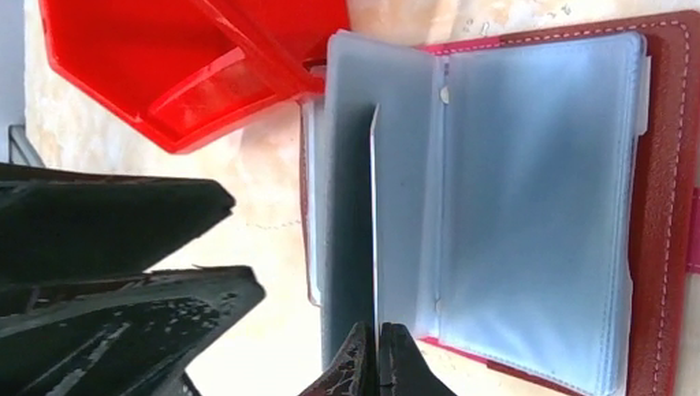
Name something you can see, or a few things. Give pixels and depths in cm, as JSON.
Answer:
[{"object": "card holder", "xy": [667, 194], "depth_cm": 14.3}]

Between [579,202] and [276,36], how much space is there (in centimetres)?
11.5

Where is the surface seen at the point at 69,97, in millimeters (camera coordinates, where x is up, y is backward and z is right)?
(83, -525, -234)

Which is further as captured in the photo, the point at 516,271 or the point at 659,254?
the point at 516,271

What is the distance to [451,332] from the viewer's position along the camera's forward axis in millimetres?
201

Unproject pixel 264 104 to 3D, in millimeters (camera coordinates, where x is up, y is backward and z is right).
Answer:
(34, -228, -31)

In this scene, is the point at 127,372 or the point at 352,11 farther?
the point at 352,11

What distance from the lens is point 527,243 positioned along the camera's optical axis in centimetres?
17.4

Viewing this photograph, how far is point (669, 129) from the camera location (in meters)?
0.143

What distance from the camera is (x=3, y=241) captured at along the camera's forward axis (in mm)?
179

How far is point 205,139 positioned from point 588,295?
185 mm

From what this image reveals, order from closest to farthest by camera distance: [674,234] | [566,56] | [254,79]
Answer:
[674,234] → [566,56] → [254,79]

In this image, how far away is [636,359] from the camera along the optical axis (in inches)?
5.97

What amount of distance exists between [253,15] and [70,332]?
11.1cm

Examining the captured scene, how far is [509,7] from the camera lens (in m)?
0.179

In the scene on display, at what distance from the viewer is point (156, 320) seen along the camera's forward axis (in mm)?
155

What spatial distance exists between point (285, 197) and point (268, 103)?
0.215 feet

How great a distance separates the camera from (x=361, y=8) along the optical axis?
23.1 centimetres
